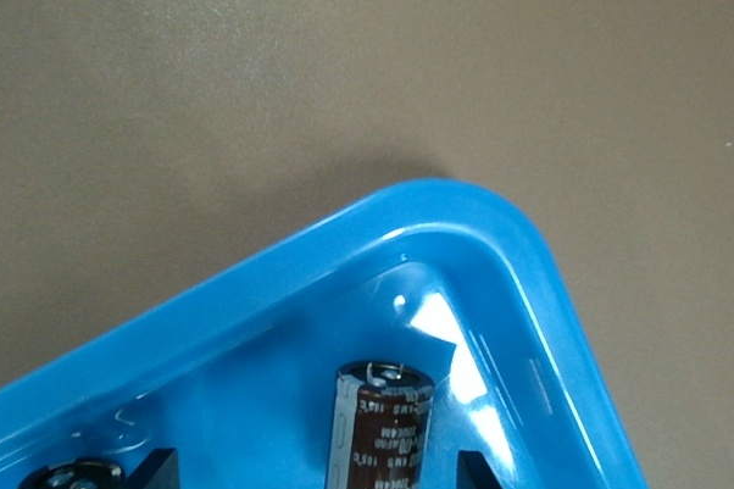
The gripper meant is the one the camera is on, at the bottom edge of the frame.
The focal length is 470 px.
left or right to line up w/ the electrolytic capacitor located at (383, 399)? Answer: For the electrolytic capacitor located at (383, 399), it's right.
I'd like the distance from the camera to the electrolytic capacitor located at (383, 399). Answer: I'd estimate 0.133 m.
